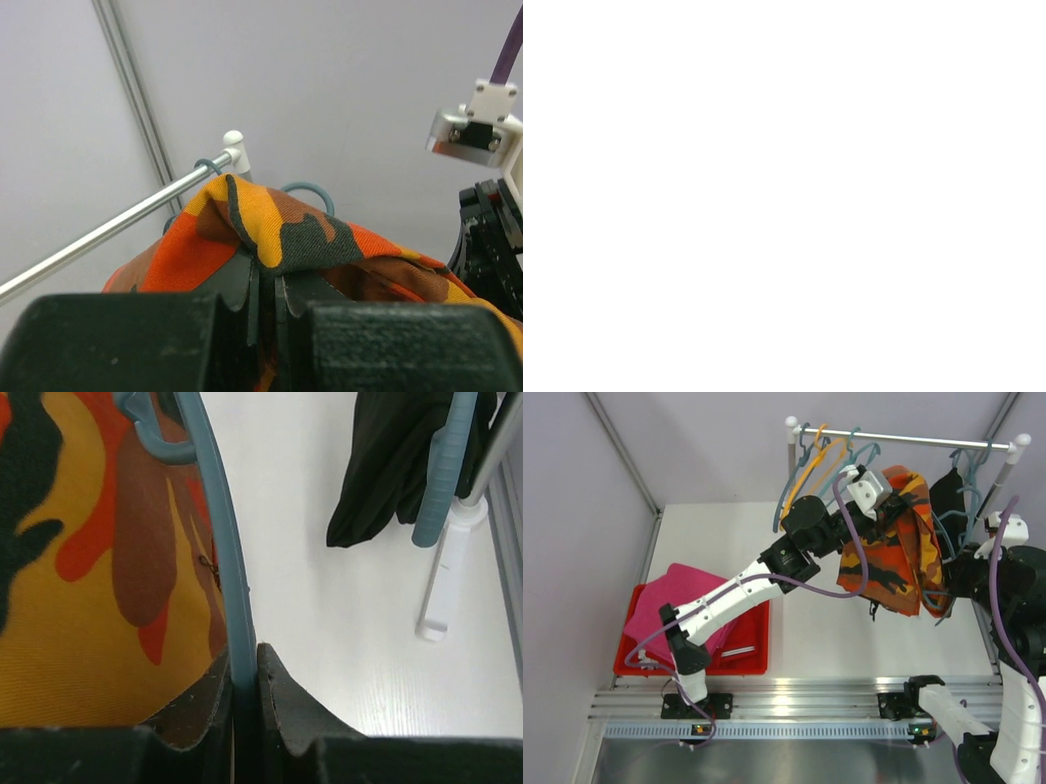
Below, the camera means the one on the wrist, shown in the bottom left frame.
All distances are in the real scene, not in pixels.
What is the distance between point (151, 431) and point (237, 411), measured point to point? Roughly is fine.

~60 centimetres

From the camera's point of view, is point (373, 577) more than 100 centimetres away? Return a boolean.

false

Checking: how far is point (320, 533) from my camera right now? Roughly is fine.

The depth is 58 centimetres.

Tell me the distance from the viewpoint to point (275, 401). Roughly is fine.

Its depth is about 66 centimetres.

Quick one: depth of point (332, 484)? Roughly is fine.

60 centimetres.

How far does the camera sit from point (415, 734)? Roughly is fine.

Looks like 48 centimetres.

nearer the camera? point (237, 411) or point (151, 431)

Point (151, 431) is closer to the camera.

